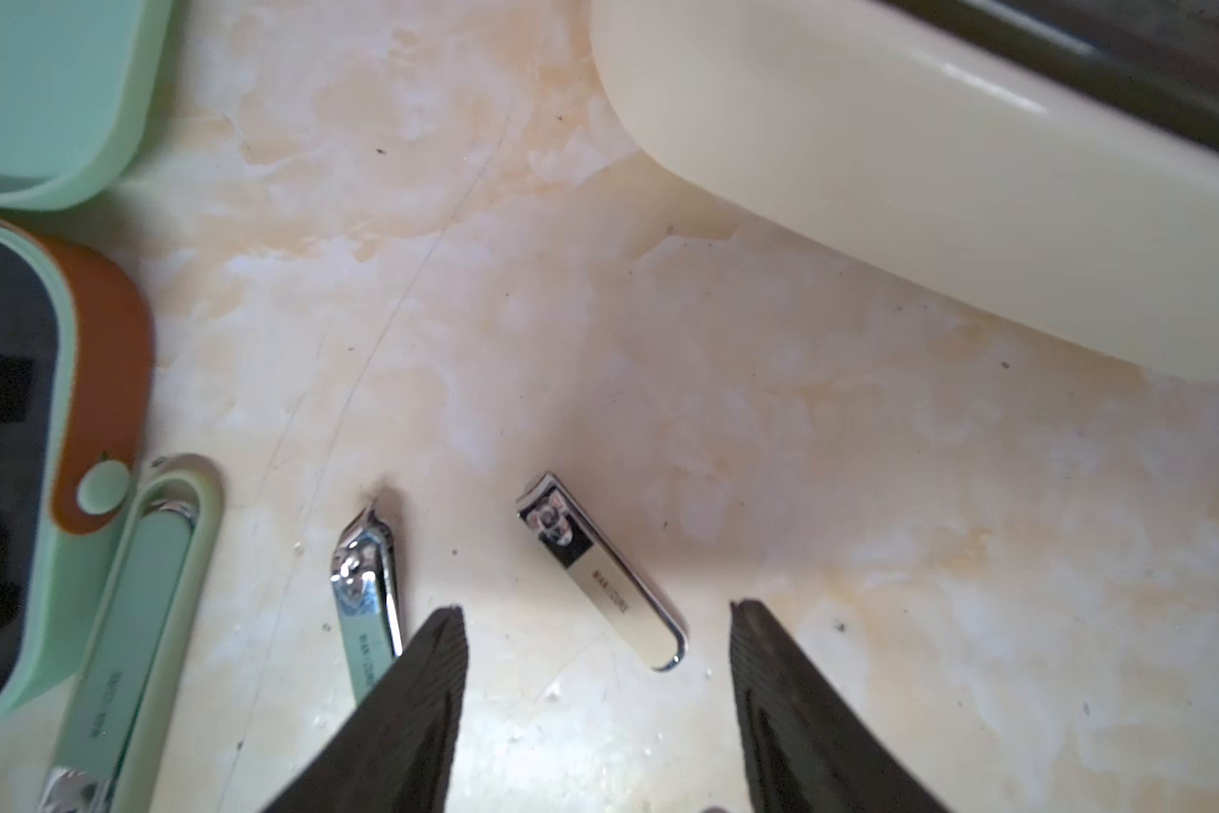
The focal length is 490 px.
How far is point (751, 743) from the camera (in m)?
0.09
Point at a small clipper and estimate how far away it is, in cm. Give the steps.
Position in the image: (555, 518)
Edges: (530, 488), (677, 662)
Size in the image = sqrt((677 - 530)**2 + (662 - 488)**2) = 228 px
Actual size ~ 5.9 cm
Depth = focal length * actual size / size in the image = 490 * 5.9 / 228 = 12.7 cm
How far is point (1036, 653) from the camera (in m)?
0.14
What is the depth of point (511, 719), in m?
0.13
